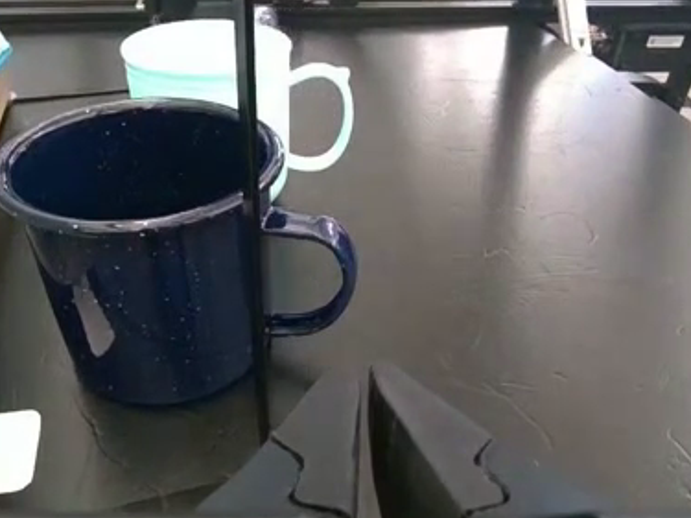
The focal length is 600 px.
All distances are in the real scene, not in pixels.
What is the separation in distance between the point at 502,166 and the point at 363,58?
0.747ft

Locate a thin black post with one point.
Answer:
(251,192)

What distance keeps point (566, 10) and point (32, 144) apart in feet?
1.949

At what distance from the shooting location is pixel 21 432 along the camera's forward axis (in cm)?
21.6

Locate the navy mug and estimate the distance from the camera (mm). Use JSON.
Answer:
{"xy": [157, 246], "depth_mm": 184}

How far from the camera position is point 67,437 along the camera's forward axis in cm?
21.5

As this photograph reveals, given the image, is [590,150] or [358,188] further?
[590,150]

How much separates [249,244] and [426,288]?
0.392 feet

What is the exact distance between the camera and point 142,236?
181 millimetres

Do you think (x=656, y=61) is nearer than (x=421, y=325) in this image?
No

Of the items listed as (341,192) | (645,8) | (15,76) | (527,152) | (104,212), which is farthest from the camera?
(645,8)

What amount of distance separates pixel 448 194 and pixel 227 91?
0.513ft

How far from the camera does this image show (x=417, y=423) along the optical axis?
0.079m

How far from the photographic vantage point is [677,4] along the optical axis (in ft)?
2.441

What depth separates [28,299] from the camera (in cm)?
27.6

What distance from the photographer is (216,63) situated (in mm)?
309

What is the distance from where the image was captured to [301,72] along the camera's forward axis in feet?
1.050

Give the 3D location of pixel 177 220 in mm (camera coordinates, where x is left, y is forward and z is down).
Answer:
(52, 183, -12)

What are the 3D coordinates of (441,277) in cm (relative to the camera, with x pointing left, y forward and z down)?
(-4.9, 31.1, 1.0)
